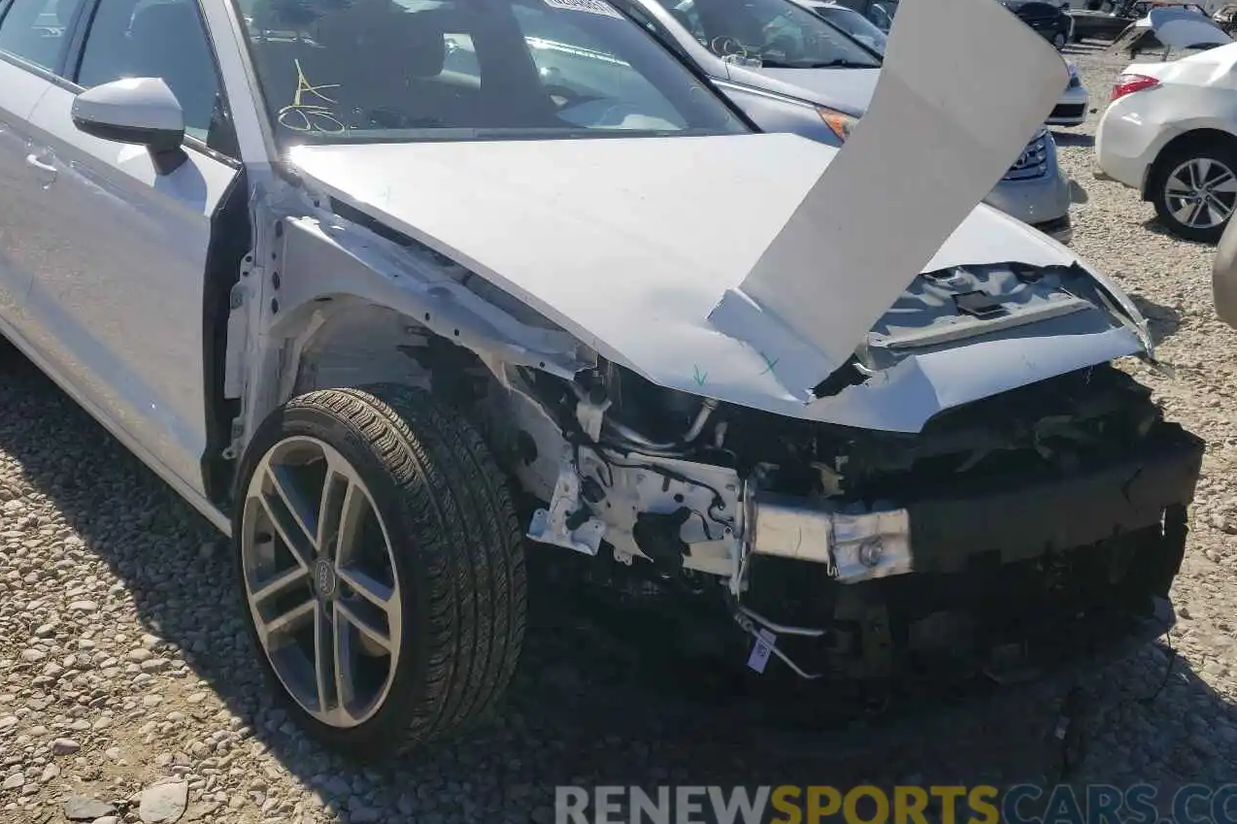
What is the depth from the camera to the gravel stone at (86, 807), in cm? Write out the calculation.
Opposite edges: (63, 808), (116, 808)
Real span parallel to the image plane ≈ 10.3 cm
Apparent span = 116 − 63 = 53 px
Focal length ≈ 1170 px
Distance = focal length × real span / apparent span = 1170 × 10.3 / 53 = 227.4 cm
